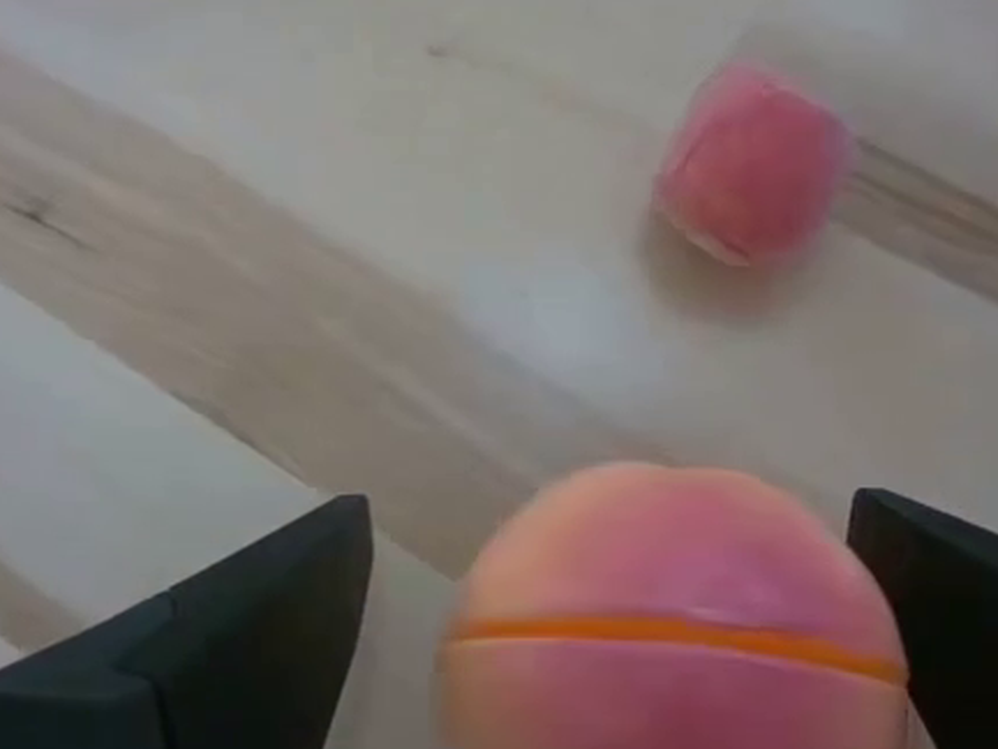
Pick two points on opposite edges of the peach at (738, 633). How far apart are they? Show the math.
Actual size ≈ 4.7 cm
Opposite edges: (451, 633), (895, 633)
Size in the image = 895 - 451 = 444 px
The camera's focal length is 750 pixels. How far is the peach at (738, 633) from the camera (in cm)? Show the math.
Depth = focal length × actual size / size in the image = 750 × 4.7 / 444 = 7.9 cm
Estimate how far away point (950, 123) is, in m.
0.145
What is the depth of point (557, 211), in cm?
13.9
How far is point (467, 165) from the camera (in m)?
0.142
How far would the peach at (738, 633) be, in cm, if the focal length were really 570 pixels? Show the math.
Depth = focal length × actual size / size in the image = 570 × 4.7 / 444 = 6.0 cm
